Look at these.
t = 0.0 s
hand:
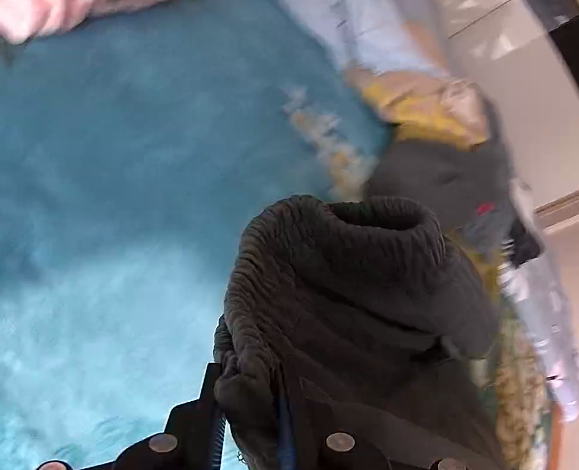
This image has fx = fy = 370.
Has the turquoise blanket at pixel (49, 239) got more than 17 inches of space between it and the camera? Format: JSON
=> {"result": false}
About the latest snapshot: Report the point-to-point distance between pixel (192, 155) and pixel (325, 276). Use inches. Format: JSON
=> {"result_in": 7.1}
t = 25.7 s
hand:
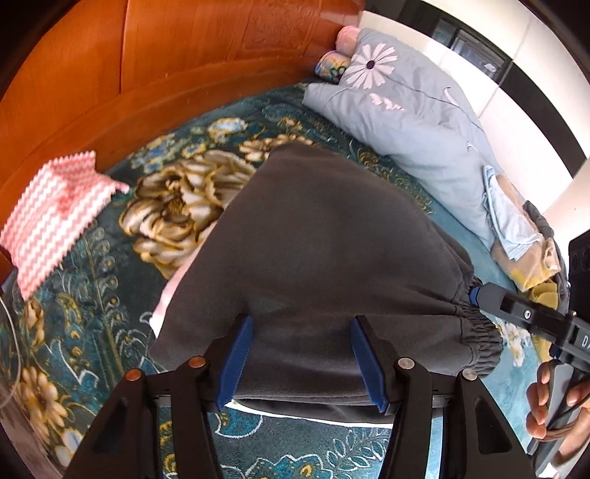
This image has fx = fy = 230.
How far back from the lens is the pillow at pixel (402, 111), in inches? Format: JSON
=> {"result_in": 15.1}
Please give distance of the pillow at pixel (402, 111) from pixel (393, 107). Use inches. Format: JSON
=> {"result_in": 0.9}
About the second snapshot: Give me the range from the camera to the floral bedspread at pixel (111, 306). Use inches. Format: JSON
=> {"result_in": 6.7}
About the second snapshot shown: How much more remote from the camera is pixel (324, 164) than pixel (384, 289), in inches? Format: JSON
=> {"result_in": 1.0}
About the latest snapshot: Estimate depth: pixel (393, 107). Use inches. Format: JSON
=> {"result_in": 15.3}
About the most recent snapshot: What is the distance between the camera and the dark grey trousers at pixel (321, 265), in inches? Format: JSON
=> {"result_in": 5.2}
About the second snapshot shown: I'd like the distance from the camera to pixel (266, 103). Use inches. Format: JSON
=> {"result_in": 18.5}
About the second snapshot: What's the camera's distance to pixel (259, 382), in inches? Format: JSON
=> {"result_in": 4.1}
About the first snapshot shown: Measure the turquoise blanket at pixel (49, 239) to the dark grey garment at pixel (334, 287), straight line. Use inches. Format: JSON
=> {"result_in": 6.4}
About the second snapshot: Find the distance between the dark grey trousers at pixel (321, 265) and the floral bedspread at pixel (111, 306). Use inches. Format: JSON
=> {"result_in": 8.5}
